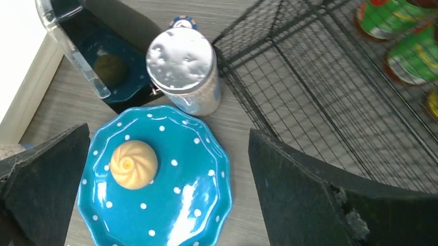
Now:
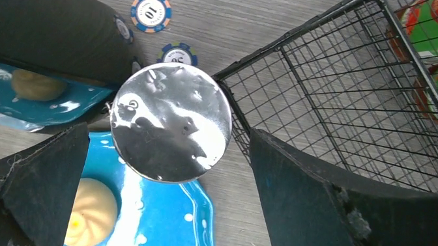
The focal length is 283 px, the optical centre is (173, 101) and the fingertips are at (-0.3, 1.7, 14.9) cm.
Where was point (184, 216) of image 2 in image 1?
[207, 172]
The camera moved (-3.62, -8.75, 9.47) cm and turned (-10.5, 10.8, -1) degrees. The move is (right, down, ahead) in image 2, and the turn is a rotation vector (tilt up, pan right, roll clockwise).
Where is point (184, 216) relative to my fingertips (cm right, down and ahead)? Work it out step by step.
In image 1: (207, 172)
Lens distortion: small
Corrected for the turn = (207, 172) rotated by (10.5, -10.8, 1) degrees = (152, 118)
Disparity in y = 118 - 216 = -98 px
Pixels from centre = 118 - 101 = 17 px
Depth = (focal length · move down - pixels from centre · move ahead) / disparity = (283 · (-8.75) - 17 · 9.47) / (-98) = (-2476.25 - 160.99) / (-98) = -2637.24 / (-98) = 26.9 cm
Right of the camera = (x - centre x) · depth / focal length = (184 - 173) · 26.9 / 283 = 1.0 cm
Down from the camera = (y - centre y) · depth / focal length = (216 - 101) · 26.9 / 283 = 10.9 cm
From the fingertips = (right, down, depth) - fingertips = (1.0, 10.9, 26.9) - (-0.3, 1.7, 14.9) = (1.3, 9.2, 12.0) cm
Between the fingers? no
